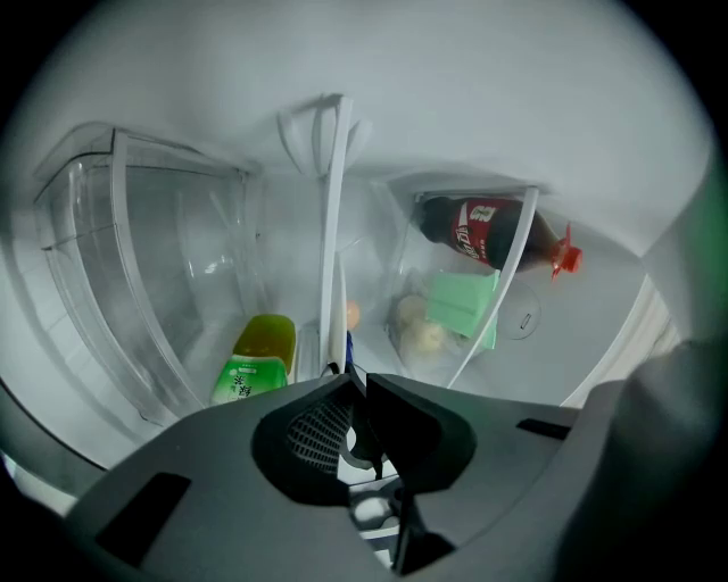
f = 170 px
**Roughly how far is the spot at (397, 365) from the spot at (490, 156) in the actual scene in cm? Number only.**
42.7

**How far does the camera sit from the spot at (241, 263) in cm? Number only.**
34.2

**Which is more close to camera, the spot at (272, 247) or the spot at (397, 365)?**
spot at (272, 247)

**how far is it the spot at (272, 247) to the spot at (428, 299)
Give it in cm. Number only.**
35.0

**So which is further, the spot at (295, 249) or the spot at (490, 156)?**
spot at (295, 249)

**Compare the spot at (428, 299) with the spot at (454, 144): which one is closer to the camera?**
spot at (454, 144)

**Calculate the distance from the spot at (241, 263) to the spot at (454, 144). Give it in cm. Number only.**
42.7

